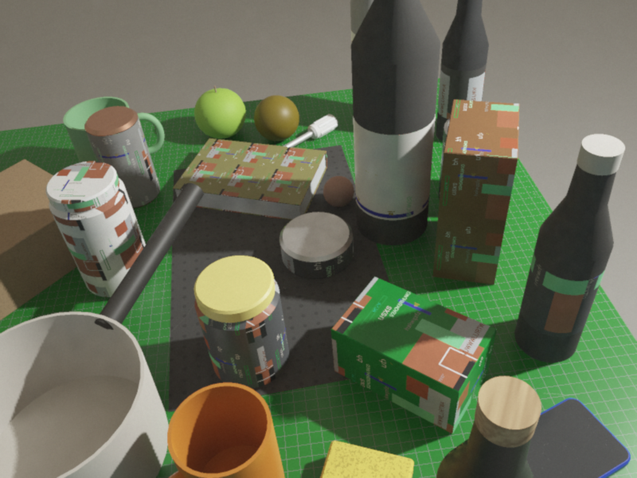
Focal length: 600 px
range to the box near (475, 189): 0.582 m
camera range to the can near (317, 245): 0.676 m
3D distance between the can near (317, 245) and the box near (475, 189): 0.189 m
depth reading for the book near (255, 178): 0.792 m
